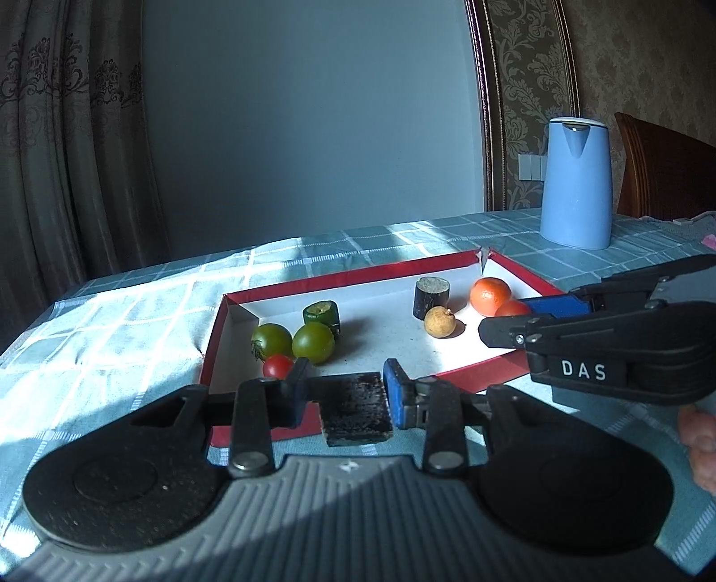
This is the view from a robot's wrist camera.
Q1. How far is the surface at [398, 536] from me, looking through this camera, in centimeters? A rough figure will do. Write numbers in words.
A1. four centimetres

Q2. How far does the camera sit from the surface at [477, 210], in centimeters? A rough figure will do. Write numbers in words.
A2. one hundred eleven centimetres

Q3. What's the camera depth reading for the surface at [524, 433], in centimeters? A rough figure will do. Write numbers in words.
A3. seven centimetres

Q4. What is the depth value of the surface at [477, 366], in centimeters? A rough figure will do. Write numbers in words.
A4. twenty centimetres

